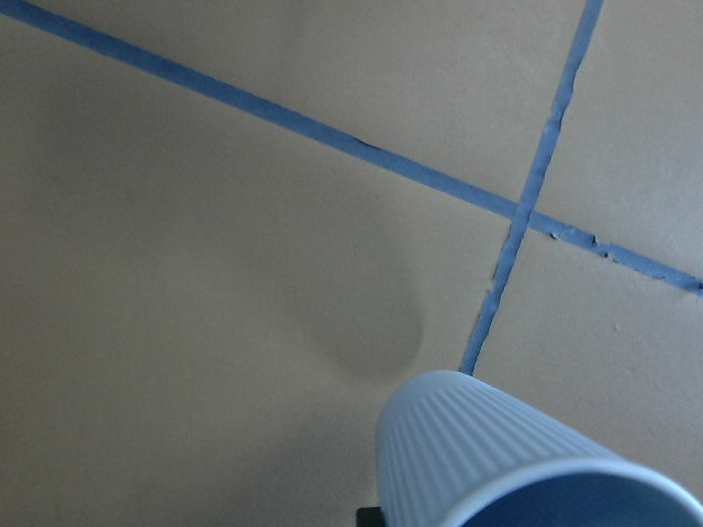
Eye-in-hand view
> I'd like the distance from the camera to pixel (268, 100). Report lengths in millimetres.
About 261 mm.
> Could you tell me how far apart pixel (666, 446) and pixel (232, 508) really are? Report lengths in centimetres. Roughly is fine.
About 26 cm.
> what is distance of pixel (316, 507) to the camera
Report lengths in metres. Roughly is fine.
About 0.27 m.
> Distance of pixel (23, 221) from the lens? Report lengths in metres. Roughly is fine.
About 0.24 m.
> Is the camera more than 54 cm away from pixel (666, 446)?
No.
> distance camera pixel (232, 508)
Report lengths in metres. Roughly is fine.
About 0.27 m.
